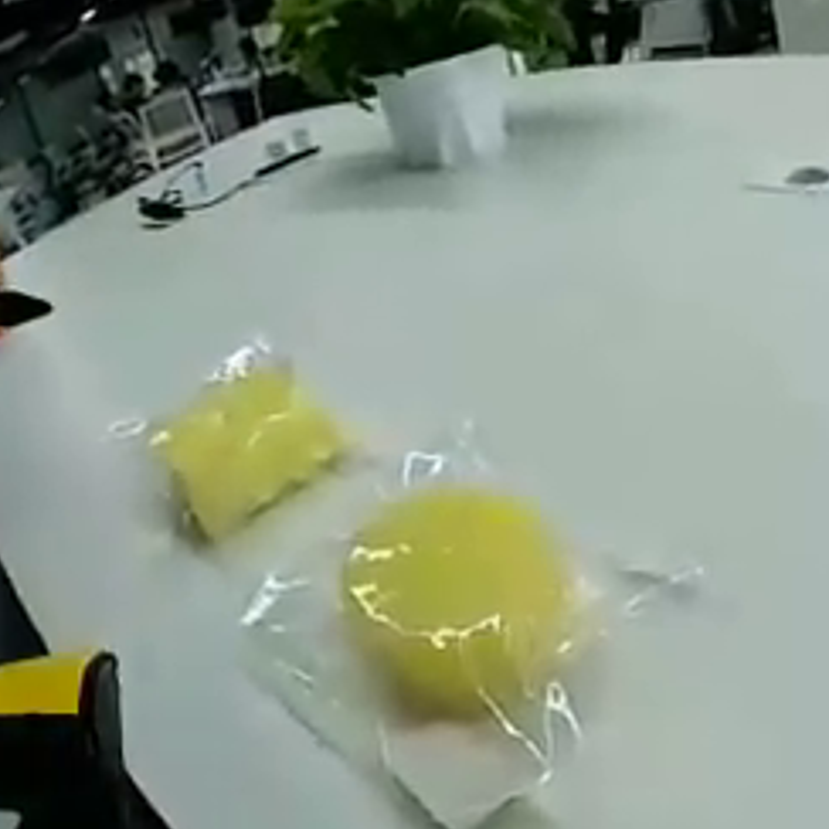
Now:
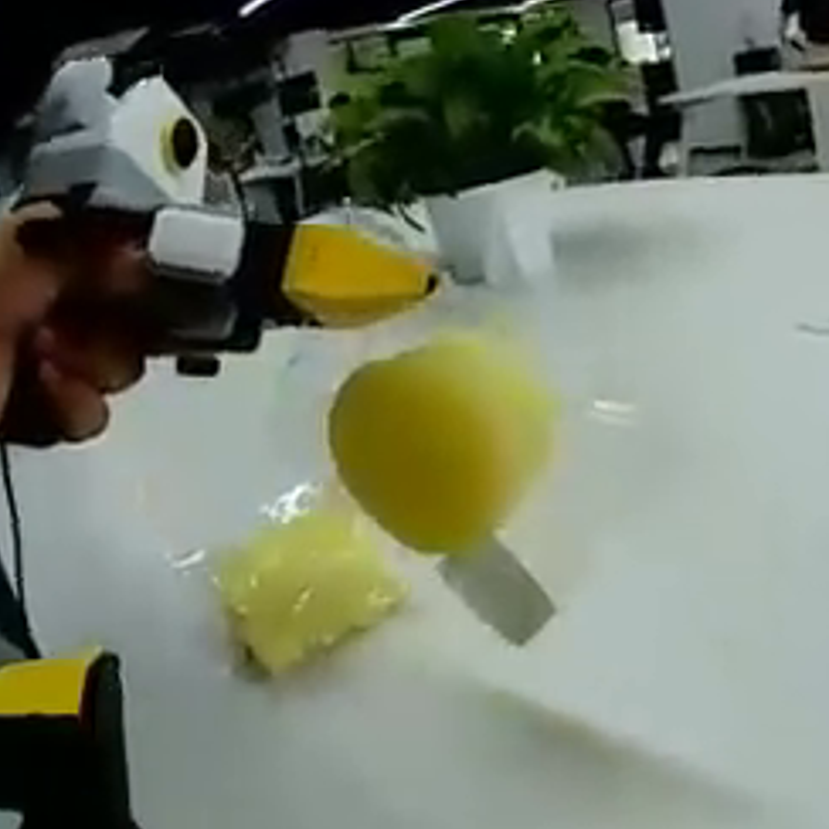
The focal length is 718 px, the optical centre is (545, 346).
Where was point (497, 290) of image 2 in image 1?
[450, 168]
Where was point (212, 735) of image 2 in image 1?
[155, 609]
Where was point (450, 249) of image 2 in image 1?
[402, 132]
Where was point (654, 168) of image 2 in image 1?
[614, 62]
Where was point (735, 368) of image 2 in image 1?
[688, 227]
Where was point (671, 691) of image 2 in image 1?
[620, 533]
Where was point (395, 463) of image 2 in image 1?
moved
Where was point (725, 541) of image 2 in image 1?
[676, 386]
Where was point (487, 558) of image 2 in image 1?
moved
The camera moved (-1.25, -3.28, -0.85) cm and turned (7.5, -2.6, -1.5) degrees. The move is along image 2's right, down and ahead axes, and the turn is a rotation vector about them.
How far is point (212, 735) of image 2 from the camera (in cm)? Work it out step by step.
In image 1: (155, 609)
Lens distortion: too large to triangulate
Depth ≈ 28.1 cm
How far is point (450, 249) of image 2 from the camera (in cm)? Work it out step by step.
In image 1: (402, 132)
Lens distortion: too large to triangulate
Depth ≈ 84.4 cm
